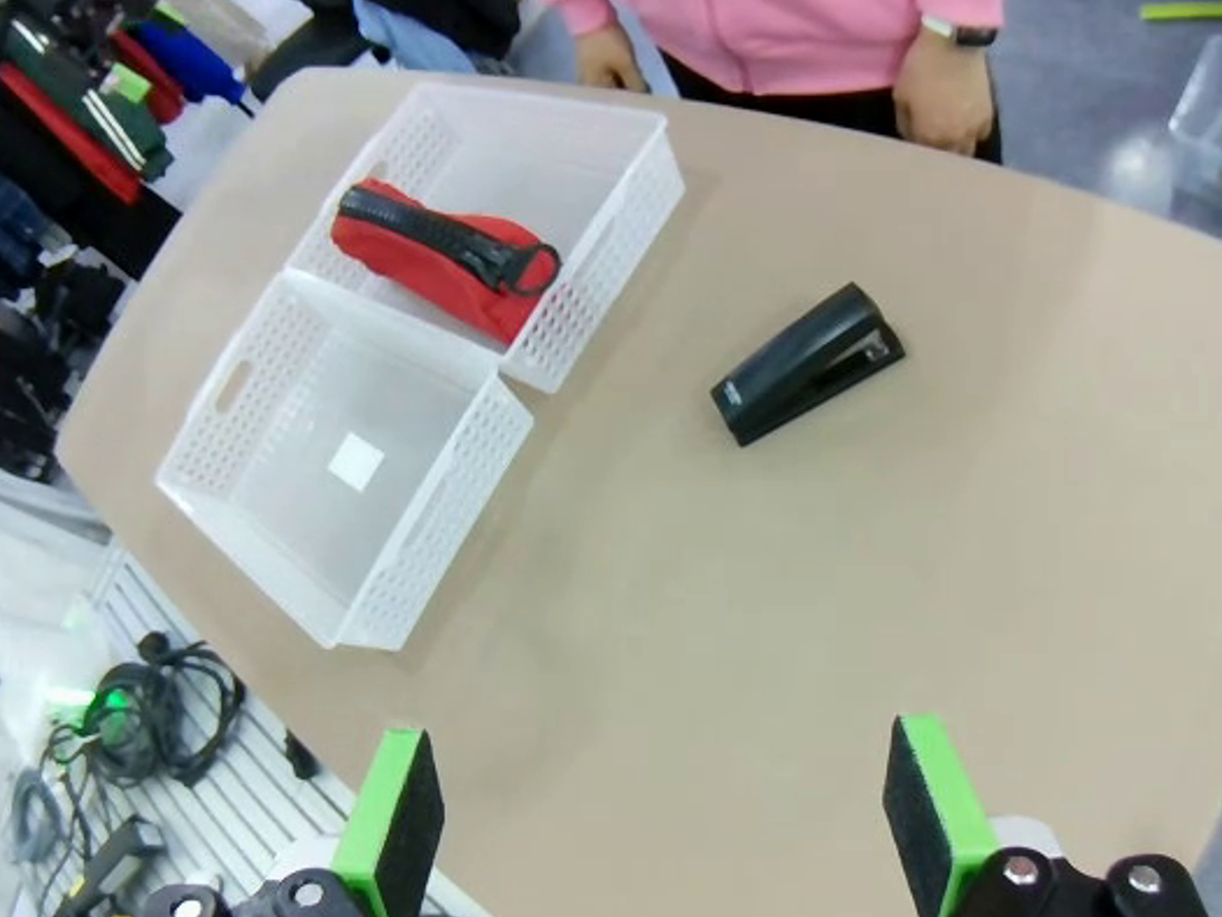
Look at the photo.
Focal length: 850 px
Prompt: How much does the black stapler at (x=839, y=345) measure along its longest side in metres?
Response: That's around 0.111 meters.

